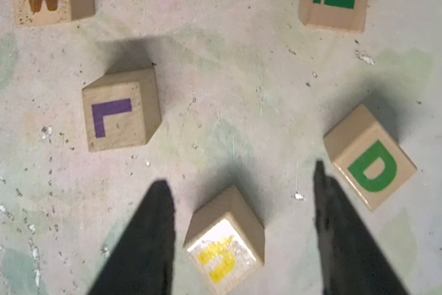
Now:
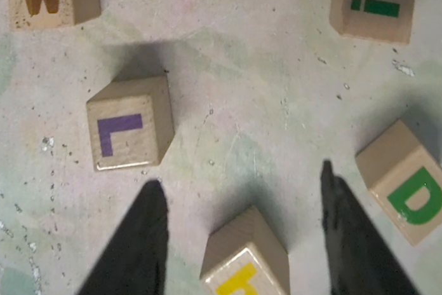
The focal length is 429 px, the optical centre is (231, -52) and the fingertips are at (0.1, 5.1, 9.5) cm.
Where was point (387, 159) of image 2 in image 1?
[348, 136]
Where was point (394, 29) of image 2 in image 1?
[350, 19]
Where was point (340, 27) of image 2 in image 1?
[305, 20]
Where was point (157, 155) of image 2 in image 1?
[145, 136]
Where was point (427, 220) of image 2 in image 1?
[382, 188]
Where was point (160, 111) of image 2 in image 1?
[148, 98]
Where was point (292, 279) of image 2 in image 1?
[267, 251]
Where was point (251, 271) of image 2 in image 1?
[229, 240]
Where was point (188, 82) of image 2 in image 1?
[173, 73]
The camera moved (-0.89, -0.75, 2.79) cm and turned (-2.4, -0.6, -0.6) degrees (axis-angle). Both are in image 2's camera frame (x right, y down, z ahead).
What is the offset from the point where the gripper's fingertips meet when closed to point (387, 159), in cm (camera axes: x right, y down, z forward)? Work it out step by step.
Match in image 1: (348, 136)
Lens distortion: small
Without the rotation = (348, 136) rotated by (2.4, 0.6, 0.6) degrees = (349, 117)
Parallax in y = 117 - 159 = -42 px
Pixels from centre = 117 - (-52) = 169 px
Depth = (focal length * move down - pixels from centre * move ahead) / parallax = (429 * (-0.75) - 169 * 2.79) / (-42) = (-321.75 - 471.51) / (-42) = -793.26 / (-42) = 18.9 cm
Right of the camera: about 6.8 cm
Down from the camera: about 8.6 cm
Offset = (right, down, depth) - fingertips = (6.8, 8.6, 18.9) - (0.1, 5.1, 9.5) = (6.7, 3.5, 9.4) cm
Between the fingers? no
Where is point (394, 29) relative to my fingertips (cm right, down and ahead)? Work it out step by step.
Match in image 1: (350, 19)
Lens distortion: small
Without the rotation = (350, 19) rotated by (2.4, 0.6, 0.6) degrees = (353, 2)
Parallax in x = 353 - 394 = -41 px
Pixels from centre = 353 - 231 = 122 px
Depth = (focal length * move right - pixels from centre * move ahead) / parallax = (429 * (-0.89) - 122 * 2.79) / (-41) = (-381.81 - 340.38) / (-41) = -722.19 / (-41) = 17.6 cm
Right of the camera: about 6.6 cm
Down from the camera: about 3.1 cm
Offset = (right, down, depth) - fingertips = (6.6, 3.1, 17.6) - (0.1, 5.1, 9.5) = (6.5, -2.0, 8.1) cm
Between the fingers? no
